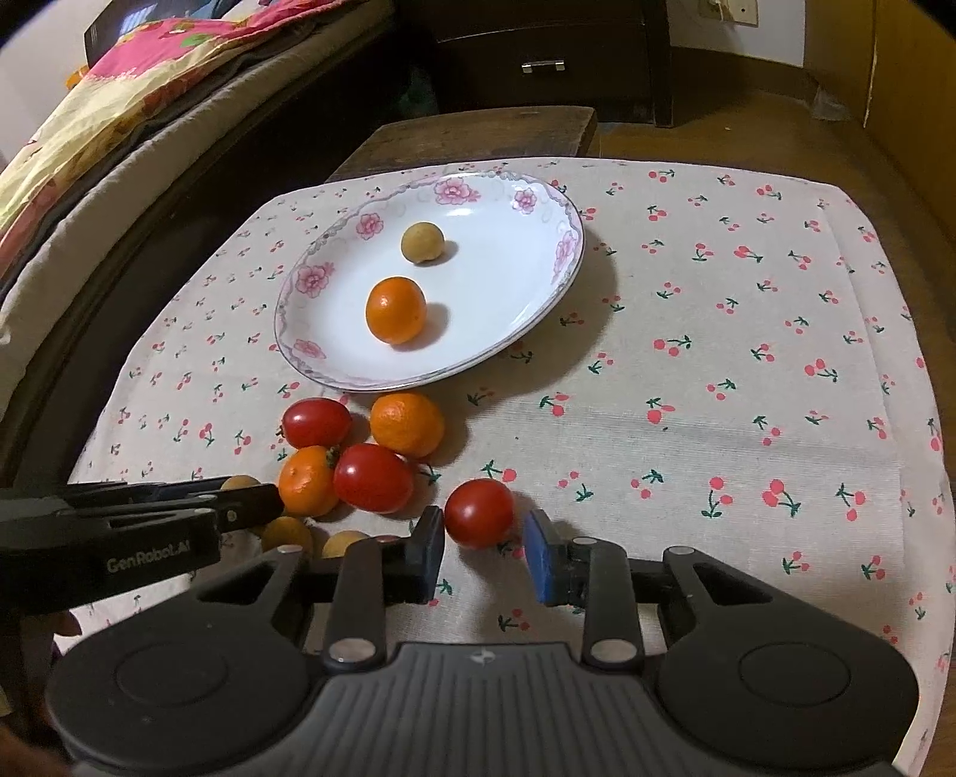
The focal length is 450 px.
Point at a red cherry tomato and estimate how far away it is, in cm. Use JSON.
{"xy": [479, 508], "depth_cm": 16.1}
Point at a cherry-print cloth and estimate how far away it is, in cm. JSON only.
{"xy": [725, 389], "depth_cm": 18.6}
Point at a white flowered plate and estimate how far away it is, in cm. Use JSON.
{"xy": [512, 230], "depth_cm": 26.5}
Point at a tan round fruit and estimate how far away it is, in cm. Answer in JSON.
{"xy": [423, 241], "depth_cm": 25.9}
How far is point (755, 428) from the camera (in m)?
0.17
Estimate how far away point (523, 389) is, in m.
0.21
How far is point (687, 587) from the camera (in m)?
0.07
